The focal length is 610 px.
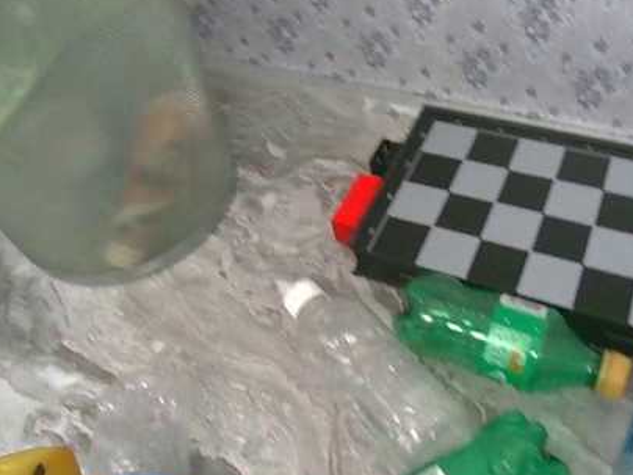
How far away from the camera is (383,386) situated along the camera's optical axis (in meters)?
0.40

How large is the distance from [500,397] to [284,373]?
164mm

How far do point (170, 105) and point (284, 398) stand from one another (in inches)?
9.27

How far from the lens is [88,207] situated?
478mm

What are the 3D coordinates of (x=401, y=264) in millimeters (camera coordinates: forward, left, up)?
(472, -67, -21)

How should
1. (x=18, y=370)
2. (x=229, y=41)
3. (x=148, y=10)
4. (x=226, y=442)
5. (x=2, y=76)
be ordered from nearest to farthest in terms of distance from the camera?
(x=2, y=76)
(x=148, y=10)
(x=226, y=442)
(x=18, y=370)
(x=229, y=41)

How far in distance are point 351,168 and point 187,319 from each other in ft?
0.69

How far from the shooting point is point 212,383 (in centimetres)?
48.3

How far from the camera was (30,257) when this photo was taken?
0.56 meters

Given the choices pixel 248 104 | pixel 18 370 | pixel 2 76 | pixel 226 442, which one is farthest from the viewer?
pixel 248 104

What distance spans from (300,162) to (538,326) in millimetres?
311

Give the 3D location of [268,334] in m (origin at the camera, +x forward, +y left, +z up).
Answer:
(0.501, 0.038, -0.079)

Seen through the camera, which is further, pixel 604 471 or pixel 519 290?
pixel 519 290

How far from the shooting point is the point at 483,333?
0.40 m

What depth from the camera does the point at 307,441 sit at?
43.9cm

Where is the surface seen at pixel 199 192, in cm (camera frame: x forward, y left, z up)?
(54.2, 10.0, 3.9)

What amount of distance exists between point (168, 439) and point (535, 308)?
281 millimetres

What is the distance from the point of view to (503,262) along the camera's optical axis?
0.45 metres

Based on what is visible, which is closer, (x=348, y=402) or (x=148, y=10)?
(x=148, y=10)

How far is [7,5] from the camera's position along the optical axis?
34.5 cm

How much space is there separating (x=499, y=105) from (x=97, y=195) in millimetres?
409

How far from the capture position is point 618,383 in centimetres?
37.9
